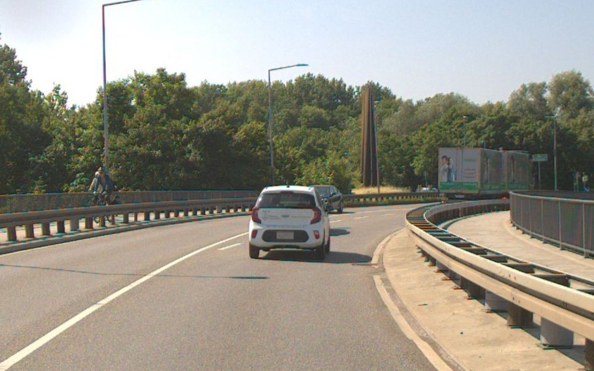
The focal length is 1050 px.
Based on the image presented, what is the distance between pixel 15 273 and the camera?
1708 cm

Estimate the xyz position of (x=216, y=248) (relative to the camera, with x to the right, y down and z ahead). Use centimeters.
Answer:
(-190, 141, 2456)

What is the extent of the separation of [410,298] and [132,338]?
4.71 m

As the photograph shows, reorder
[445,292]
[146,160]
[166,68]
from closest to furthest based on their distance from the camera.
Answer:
[445,292], [146,160], [166,68]

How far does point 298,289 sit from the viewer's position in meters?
15.1

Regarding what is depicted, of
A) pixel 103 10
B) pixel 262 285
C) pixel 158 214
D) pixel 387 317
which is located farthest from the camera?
pixel 103 10

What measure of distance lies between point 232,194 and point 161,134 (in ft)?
27.8

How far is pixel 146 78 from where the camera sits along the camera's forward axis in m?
69.2

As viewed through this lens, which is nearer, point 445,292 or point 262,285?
point 445,292

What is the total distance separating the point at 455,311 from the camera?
1221cm

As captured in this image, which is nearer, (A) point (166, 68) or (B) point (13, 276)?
(B) point (13, 276)

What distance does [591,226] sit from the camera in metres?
19.1

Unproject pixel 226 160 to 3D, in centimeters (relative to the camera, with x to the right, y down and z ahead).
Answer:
(-471, -162, 6946)

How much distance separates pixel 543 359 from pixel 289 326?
3.42 m

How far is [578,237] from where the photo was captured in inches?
794

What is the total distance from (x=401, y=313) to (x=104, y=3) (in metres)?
33.0

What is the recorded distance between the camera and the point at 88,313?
39.4 feet

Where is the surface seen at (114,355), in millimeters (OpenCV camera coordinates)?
(-1622, 1444, 9241)

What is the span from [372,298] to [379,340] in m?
3.62

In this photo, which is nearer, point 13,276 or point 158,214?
point 13,276

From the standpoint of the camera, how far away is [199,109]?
70.4 meters

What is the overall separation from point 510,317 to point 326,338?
6.73ft

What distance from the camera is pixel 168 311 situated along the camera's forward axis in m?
12.3
